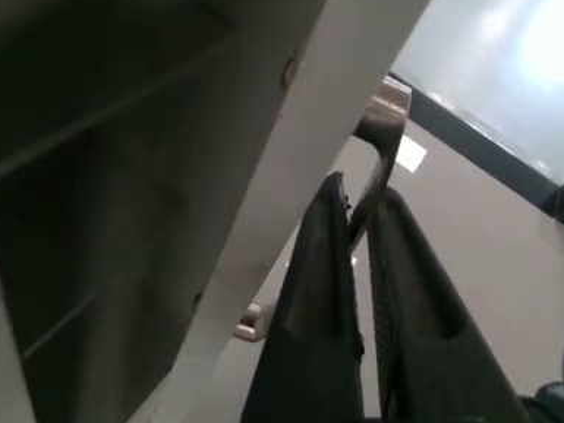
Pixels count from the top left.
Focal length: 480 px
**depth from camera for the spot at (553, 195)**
1414 millimetres from the camera.

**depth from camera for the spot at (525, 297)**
1139 millimetres from the camera.

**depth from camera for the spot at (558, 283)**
1204 millimetres from the camera.

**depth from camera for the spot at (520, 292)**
1148 millimetres from the camera.

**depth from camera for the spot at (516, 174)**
1451 millimetres from the camera.

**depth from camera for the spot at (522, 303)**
1123 millimetres from the camera.

